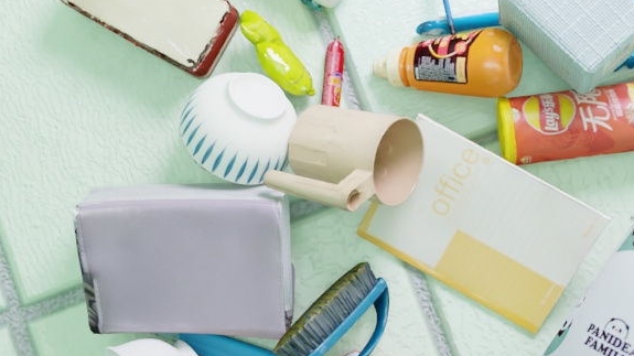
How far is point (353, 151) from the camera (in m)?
0.903
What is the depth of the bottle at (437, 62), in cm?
99.1
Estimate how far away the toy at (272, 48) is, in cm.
100.6
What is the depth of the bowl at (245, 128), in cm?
97.6
